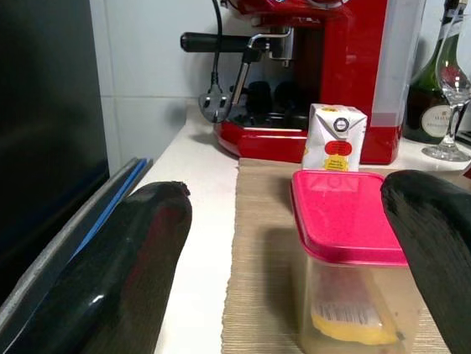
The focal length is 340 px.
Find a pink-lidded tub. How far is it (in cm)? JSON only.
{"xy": [352, 262], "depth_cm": 14.6}
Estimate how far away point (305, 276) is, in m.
0.17
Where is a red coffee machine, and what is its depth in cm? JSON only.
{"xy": [325, 44], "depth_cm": 41.9}
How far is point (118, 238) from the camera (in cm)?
6.6
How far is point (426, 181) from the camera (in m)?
0.09
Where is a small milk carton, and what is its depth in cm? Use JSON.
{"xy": [333, 138], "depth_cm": 27.8}
